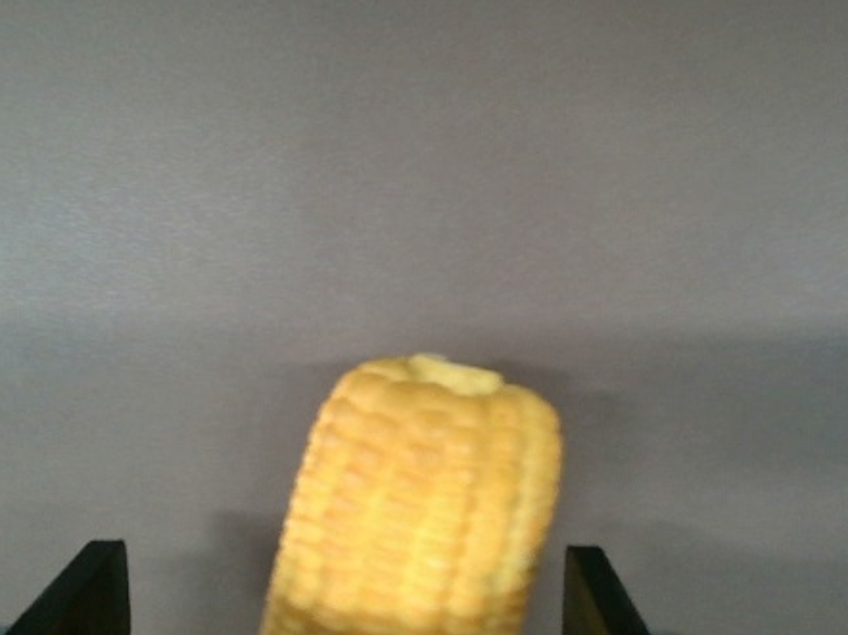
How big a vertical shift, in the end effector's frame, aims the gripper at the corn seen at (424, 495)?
Target offset 2.6 centimetres up.
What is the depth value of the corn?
About 13.5 centimetres.
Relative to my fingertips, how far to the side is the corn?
Close to 1.5 centimetres right.
